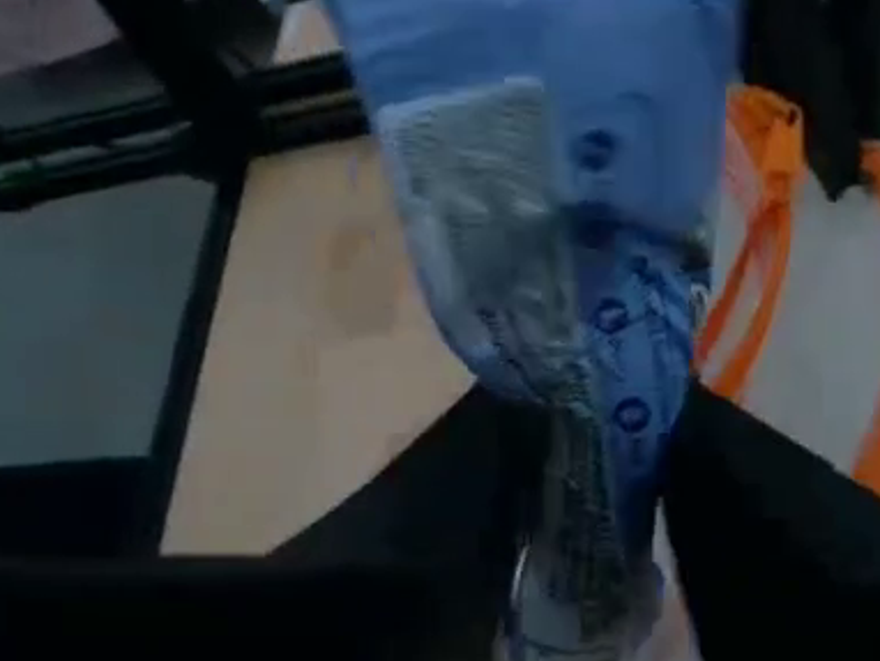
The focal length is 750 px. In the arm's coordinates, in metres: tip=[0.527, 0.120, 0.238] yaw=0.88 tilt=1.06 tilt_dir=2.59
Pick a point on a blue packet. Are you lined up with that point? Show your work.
Blue packet: at (551, 185)
Spot straight below the gripper: (580, 407)
Gap right in the picture ≈ 0.004 m
Gap up in the picture ≈ 0.002 m
Picture right, in the arm's axes = (cos(yaw), sin(yaw)) = (cos(0.88), sin(0.88)) = (0.637, 0.771)
Picture up, in the arm's axes = (-sin(yaw), cos(yaw)) = (-0.771, 0.637)
Move = gap right · picture right + gap up · picture up = 0.004 · (0.637, 0.771) + 0.002 · (-0.771, 0.637) = (0.001, 0.004) m
Target = tip + move = (0.527, 0.120) + (0.001, 0.004) = (0.528, 0.124) m
Distance to move = √(0.001² + 0.004²) = 0.004 m
Lined up (within 0.02 m)? 0.004 < 0.02, so yes
